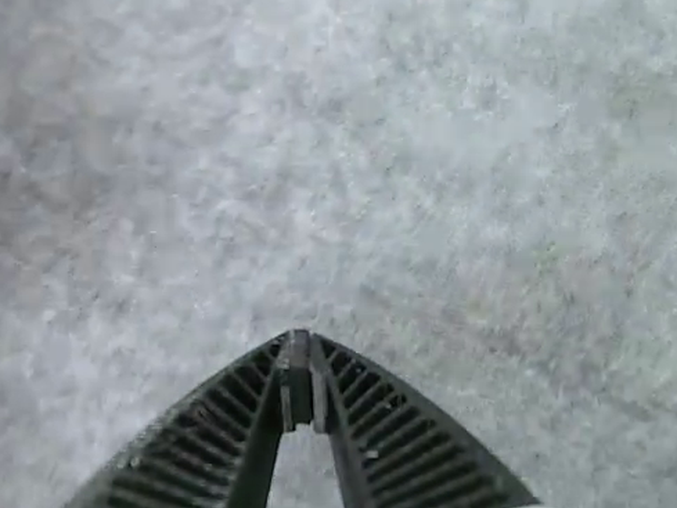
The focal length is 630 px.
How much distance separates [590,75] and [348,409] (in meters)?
0.108

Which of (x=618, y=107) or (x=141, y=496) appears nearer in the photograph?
(x=141, y=496)

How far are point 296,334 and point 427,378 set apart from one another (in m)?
0.046

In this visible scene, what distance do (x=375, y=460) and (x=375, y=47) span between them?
0.100 metres

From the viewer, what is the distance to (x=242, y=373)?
113 millimetres

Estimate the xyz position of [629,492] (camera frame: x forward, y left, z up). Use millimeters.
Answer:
(163, -75, -61)

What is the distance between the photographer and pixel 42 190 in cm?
14.2

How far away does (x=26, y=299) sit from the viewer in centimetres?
14.2

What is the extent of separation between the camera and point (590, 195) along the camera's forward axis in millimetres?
160

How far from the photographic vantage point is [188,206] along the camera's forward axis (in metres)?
0.147

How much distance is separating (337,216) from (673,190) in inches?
3.47

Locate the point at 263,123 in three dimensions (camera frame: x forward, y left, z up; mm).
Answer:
(149, 18, 31)

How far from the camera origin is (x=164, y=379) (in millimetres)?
146

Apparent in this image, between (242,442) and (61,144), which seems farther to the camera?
(61,144)

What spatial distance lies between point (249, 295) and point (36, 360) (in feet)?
0.161

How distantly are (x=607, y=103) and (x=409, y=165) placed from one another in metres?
0.054

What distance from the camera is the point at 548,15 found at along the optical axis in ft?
0.518

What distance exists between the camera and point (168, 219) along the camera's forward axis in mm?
146

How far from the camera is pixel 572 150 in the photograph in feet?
0.523

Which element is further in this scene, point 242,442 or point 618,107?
point 618,107

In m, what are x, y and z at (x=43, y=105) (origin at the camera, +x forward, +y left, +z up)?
(0.142, 0.066, 0.033)
